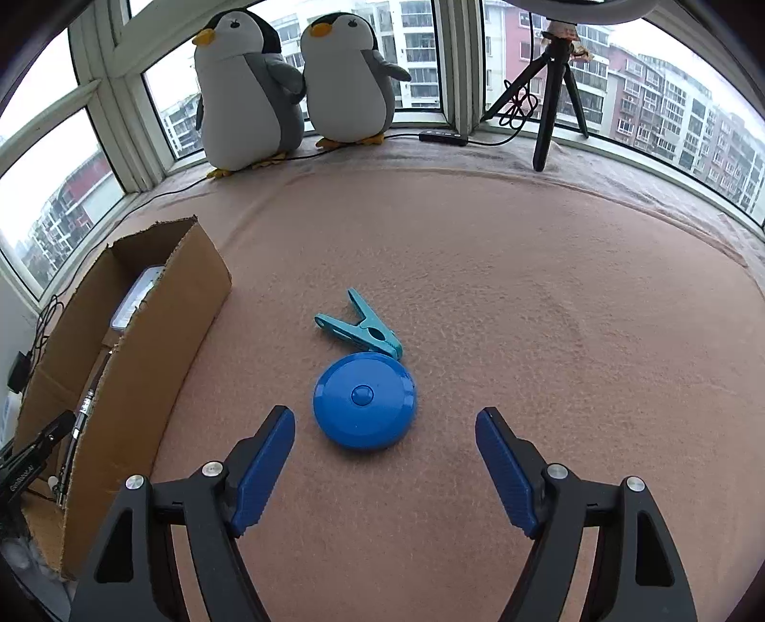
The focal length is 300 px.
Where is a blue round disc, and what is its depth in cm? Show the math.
Position in the image: (365, 396)
Edge pixels: (313, 400), (415, 400)
Apparent size = 415 - 313 = 102 px
Physical size ≈ 4.9 cm
Distance from the camera = focal length * physical size / apparent size = 300 * 4.9 / 102 = 14.4 cm
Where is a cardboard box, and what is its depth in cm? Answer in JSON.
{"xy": [152, 357], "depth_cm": 13.2}
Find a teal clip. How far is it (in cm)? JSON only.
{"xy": [370, 333], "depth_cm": 16.1}
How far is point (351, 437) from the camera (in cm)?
12.6
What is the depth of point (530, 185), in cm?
25.7
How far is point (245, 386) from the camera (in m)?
0.160
